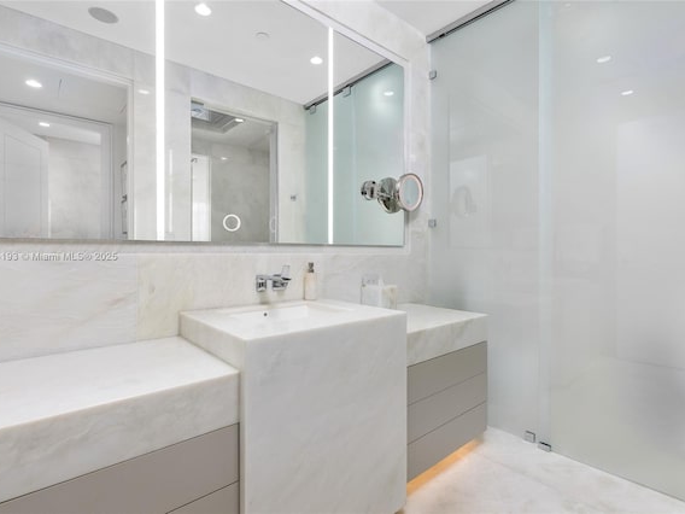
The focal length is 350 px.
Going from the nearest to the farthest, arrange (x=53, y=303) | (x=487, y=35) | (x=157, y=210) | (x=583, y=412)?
(x=53, y=303) < (x=157, y=210) < (x=583, y=412) < (x=487, y=35)

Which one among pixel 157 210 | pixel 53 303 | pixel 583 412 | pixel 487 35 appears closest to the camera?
pixel 53 303

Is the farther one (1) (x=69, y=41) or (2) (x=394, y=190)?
(2) (x=394, y=190)

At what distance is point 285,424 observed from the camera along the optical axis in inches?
38.6

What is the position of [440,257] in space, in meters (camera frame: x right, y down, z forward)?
(0.64, 0.00, 2.27)

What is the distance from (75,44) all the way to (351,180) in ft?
4.14

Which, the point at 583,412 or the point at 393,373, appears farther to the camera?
the point at 583,412

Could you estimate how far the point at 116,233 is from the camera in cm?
122

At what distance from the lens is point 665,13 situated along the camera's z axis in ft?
4.72

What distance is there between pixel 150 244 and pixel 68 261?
9.4 inches

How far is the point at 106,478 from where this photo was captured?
2.48ft

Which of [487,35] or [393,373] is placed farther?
[487,35]

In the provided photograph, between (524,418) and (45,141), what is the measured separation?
240cm

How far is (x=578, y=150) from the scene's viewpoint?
1.69m

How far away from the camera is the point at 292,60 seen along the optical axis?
1.74 m

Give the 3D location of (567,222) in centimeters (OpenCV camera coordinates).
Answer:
(112, -17, 173)

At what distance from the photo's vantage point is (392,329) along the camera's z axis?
1.27 metres

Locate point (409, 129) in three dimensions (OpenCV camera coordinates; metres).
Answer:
(0.42, -0.80, 2.20)

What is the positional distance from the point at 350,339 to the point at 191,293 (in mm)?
660

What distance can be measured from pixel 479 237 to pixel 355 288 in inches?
31.9

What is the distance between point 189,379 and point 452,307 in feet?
5.59

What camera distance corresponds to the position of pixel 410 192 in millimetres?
2159

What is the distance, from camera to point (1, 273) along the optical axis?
1.03m
